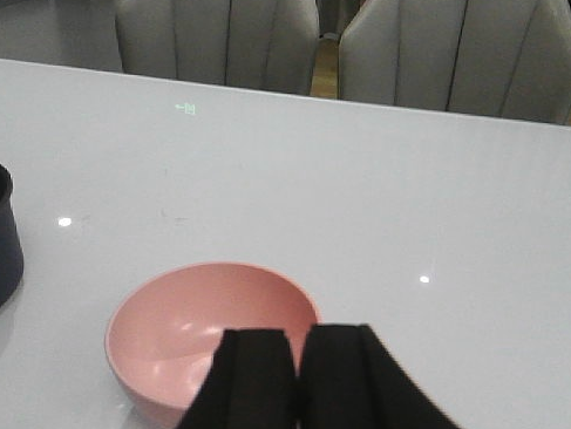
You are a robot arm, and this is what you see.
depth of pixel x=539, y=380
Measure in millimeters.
Depth: 410 millimeters.
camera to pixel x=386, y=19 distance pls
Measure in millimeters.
1151 millimeters from the camera.
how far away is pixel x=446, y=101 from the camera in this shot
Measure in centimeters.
I'd say 121.5 centimeters.
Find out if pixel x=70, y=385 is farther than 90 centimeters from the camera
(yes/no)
No.
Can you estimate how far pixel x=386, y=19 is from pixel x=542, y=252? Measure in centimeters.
They're about 74.2 centimeters apart.
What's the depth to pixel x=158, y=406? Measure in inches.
Roughly 12.3 inches.
